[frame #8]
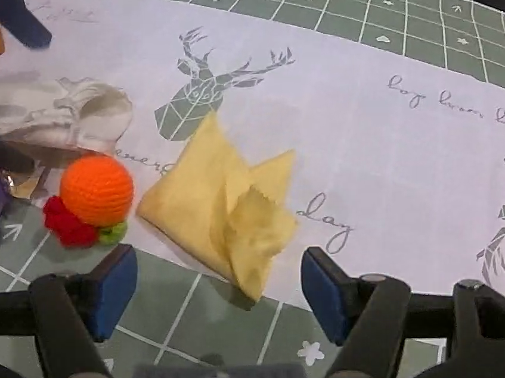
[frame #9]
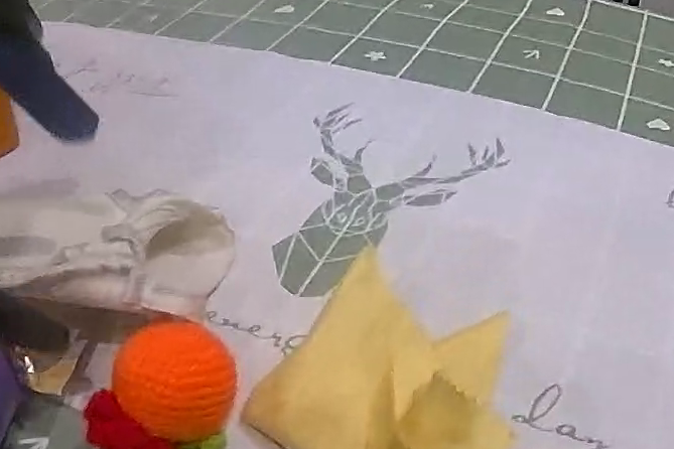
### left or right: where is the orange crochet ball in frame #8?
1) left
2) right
1)

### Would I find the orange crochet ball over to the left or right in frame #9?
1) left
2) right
1)

